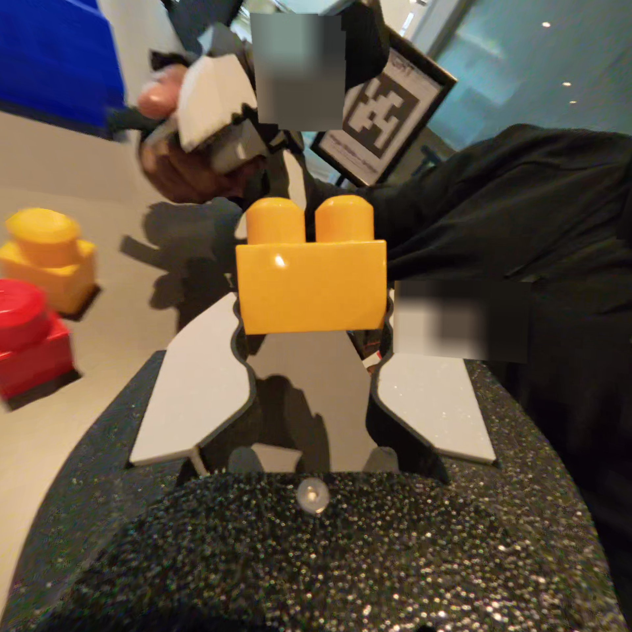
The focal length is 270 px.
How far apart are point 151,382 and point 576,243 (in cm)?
38.6

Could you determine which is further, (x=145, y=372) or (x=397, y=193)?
(x=397, y=193)

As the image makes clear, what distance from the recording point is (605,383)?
0.738 feet

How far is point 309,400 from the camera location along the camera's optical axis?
22.4 cm

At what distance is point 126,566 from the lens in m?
0.041

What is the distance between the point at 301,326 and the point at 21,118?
36.3 centimetres

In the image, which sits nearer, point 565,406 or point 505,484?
point 505,484

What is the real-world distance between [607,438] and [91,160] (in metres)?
0.535

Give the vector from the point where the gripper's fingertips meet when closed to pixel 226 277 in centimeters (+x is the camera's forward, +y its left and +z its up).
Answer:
(11.7, 8.8, 2.8)

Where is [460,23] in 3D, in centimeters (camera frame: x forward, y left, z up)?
(178.5, -97.6, 196.6)

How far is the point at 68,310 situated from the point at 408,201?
43.1cm

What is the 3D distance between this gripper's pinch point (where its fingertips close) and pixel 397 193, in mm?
371

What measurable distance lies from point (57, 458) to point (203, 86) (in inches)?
7.50

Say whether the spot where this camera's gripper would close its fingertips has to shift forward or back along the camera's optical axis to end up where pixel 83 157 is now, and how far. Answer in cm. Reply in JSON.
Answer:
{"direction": "forward", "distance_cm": 11.8}

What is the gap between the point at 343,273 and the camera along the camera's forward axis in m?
0.112

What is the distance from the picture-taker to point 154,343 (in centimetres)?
18.9

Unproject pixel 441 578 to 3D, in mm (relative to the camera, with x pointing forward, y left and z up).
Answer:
(41, -19, -40)

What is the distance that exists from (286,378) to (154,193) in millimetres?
241

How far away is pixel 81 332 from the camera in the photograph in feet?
0.558

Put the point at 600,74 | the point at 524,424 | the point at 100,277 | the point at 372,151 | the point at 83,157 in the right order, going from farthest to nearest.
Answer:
the point at 600,74 → the point at 372,151 → the point at 83,157 → the point at 100,277 → the point at 524,424

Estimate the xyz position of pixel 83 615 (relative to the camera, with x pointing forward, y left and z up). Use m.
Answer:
(0.037, 0.033, -0.042)

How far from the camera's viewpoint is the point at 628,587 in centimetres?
20.2

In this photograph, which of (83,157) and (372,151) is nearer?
(83,157)

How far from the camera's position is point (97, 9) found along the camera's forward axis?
0.348 meters

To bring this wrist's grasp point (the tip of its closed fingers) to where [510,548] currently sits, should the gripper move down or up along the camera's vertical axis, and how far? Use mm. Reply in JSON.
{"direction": "down", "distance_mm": 48}

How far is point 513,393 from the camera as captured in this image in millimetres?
266

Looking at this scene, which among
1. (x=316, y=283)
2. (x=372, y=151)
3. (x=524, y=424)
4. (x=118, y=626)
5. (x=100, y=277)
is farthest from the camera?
(x=372, y=151)
